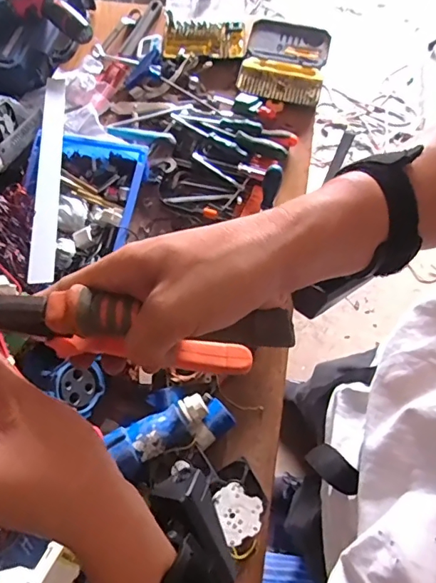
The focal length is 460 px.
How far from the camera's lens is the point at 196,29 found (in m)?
1.069

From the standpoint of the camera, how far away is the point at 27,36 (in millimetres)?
973

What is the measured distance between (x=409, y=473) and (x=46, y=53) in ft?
3.461

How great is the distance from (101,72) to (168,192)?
0.363 m

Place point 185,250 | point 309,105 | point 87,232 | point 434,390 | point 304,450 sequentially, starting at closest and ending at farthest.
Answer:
point 185,250 < point 434,390 < point 87,232 < point 309,105 < point 304,450

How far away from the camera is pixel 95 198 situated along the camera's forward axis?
868 mm

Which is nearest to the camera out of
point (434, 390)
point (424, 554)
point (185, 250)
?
point (185, 250)

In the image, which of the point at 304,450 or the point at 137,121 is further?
the point at 304,450

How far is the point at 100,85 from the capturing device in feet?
3.240

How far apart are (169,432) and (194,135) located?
61.0 cm

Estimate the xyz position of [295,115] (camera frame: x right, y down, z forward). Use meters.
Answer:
(0.171, -0.391, 1.002)

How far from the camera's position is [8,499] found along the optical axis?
0.221 metres

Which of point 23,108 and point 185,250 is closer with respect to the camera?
point 185,250

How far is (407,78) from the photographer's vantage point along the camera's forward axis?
2126mm

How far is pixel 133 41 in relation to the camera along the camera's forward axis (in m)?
1.140

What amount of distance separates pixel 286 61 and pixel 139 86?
34.7 centimetres

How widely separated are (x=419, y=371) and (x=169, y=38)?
0.969m

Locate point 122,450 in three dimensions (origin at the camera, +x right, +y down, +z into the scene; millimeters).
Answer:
(-138, 227, 685)

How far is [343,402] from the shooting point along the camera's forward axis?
0.579 metres

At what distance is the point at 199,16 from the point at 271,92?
0.947 feet

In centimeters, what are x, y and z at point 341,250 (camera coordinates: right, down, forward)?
(6.7, -2.3, 25.0)

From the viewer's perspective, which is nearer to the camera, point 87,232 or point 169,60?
point 87,232

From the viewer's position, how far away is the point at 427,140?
194.2 centimetres
